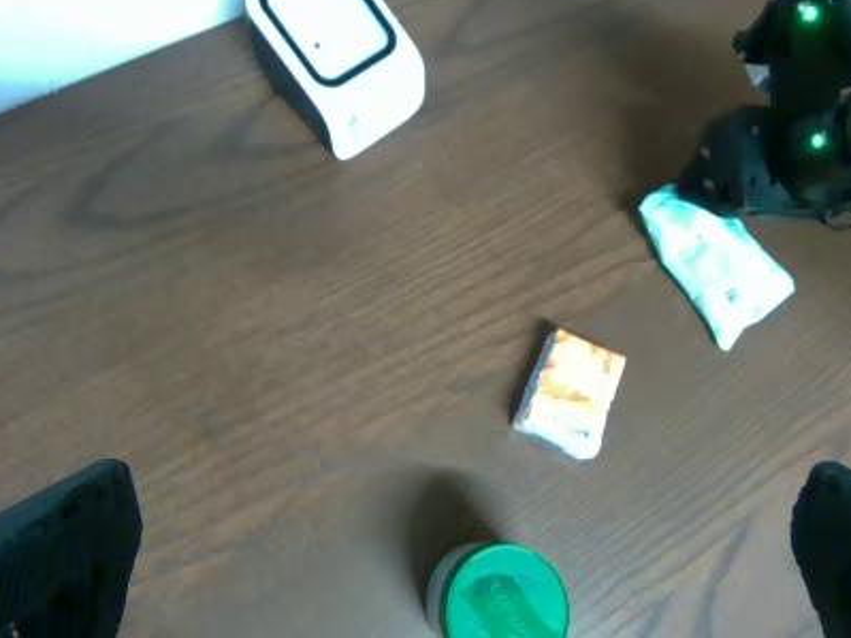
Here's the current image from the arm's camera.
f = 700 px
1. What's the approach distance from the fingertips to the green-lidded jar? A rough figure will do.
175 mm
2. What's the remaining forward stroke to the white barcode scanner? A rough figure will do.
422 mm
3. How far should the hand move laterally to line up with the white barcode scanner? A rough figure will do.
left by 88 mm
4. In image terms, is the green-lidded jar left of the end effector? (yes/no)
no
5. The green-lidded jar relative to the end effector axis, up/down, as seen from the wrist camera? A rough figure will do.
down by 240 mm
